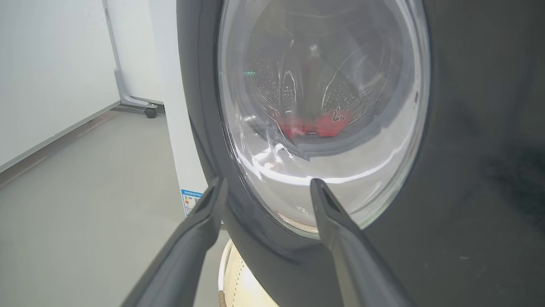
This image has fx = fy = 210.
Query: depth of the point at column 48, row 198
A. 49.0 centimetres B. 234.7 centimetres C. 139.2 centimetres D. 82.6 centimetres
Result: A
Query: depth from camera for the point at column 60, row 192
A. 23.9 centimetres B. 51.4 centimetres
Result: B
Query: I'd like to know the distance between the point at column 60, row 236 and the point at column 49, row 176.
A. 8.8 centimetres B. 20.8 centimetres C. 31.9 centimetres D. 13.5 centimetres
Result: B
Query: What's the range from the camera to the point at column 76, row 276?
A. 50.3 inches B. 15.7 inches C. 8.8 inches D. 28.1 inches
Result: B
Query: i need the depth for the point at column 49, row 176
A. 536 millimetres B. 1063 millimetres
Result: A
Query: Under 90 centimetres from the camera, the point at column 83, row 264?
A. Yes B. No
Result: A
